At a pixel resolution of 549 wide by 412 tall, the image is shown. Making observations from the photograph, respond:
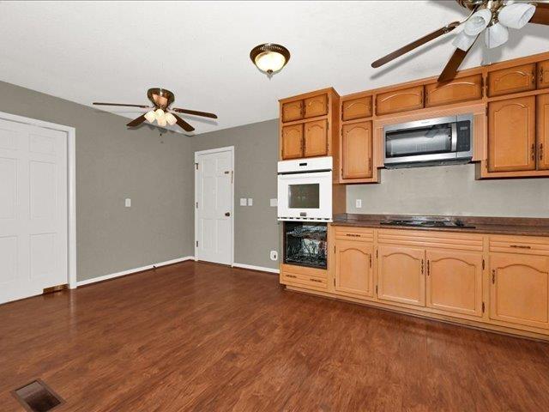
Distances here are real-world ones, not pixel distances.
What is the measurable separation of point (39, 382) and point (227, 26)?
9.24 feet

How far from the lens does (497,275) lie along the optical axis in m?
2.35

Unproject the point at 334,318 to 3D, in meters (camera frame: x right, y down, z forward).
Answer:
(0.61, 1.13, 2.67)

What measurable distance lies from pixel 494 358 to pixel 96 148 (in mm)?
4988

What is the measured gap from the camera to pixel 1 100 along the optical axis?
296cm

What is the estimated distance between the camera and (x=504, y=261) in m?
2.32

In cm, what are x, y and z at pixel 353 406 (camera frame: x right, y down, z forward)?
(46, 116, 154)

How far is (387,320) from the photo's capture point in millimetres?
2641

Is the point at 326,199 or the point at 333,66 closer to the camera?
the point at 333,66

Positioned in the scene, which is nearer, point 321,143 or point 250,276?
point 321,143

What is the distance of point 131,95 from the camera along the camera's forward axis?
3.37 m

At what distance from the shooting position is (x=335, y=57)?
248 cm

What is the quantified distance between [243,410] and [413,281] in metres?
2.03

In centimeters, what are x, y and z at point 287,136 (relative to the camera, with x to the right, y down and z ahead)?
(17, -92, 349)

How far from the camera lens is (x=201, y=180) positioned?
5.16 meters

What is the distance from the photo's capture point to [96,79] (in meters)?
2.91

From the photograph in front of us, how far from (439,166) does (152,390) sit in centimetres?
344

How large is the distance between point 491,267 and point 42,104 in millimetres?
5204

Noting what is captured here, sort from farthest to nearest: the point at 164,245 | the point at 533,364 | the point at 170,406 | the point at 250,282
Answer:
the point at 164,245 > the point at 250,282 > the point at 533,364 > the point at 170,406

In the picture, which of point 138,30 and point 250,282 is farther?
point 250,282

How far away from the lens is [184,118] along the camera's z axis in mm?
4180

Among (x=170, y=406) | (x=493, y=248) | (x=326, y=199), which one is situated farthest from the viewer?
(x=326, y=199)

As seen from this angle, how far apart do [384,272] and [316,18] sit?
244 centimetres
